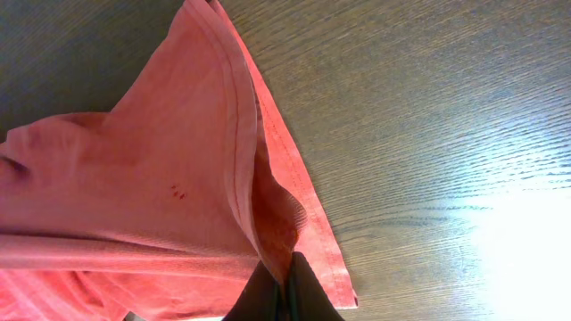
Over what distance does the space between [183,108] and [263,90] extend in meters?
0.075

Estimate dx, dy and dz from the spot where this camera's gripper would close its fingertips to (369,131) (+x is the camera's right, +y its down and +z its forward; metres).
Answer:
(0.069, -0.057, 0.133)

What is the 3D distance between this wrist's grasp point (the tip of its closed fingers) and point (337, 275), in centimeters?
21.7

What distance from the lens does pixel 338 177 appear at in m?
0.249

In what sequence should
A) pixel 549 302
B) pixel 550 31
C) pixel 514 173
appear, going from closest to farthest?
1. pixel 550 31
2. pixel 514 173
3. pixel 549 302

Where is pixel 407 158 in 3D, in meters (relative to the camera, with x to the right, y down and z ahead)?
(0.099, -0.001, 0.229)

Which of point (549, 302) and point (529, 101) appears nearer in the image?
point (529, 101)

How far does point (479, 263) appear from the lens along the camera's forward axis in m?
0.249

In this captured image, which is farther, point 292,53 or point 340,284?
point 340,284

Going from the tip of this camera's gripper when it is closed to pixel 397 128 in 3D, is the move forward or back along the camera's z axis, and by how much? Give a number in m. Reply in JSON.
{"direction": "forward", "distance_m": 0.127}

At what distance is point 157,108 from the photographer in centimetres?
26.1

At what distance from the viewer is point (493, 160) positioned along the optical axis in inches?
8.44

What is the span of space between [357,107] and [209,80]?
122 millimetres

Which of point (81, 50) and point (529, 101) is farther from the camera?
point (81, 50)

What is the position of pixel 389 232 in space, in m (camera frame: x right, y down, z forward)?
(0.095, 0.065, 0.258)

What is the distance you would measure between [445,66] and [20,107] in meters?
0.403

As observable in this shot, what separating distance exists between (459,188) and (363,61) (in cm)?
12.6

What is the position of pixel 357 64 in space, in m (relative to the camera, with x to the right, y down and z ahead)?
(0.054, -0.069, 0.211)

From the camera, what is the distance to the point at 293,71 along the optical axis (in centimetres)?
22.4

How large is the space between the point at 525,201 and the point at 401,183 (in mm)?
91

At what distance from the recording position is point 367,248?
26.9cm

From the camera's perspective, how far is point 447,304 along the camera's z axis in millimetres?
273

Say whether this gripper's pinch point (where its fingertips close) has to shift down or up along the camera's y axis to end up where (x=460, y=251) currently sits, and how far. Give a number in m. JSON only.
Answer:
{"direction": "down", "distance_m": 0.045}

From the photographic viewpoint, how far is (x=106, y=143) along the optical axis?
0.282 metres

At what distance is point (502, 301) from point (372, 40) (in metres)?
0.257

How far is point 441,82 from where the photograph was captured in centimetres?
20.3

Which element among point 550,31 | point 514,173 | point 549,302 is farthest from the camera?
point 549,302
